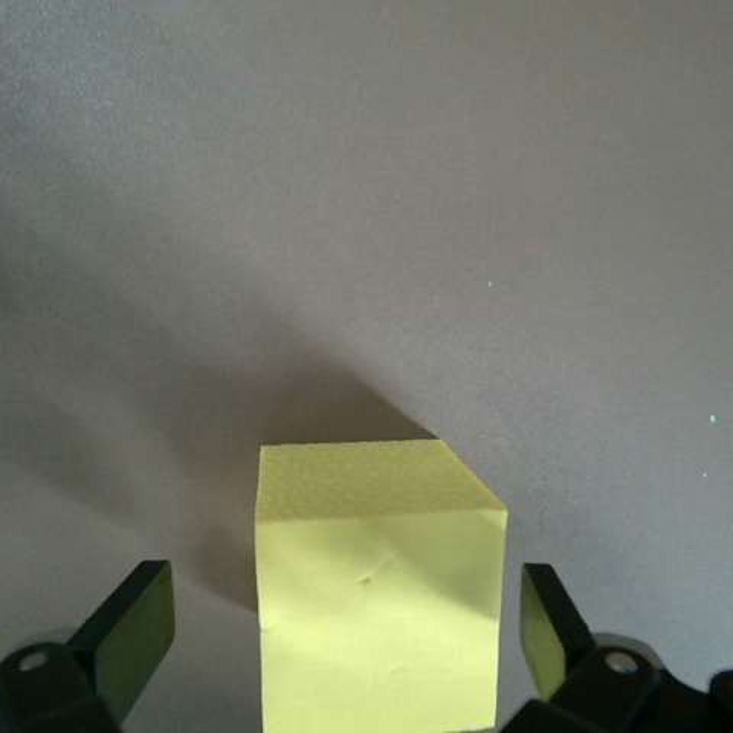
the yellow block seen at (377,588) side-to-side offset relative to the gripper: 0.009 meters to the right.
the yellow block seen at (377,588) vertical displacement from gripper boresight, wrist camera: 0.014 meters up.
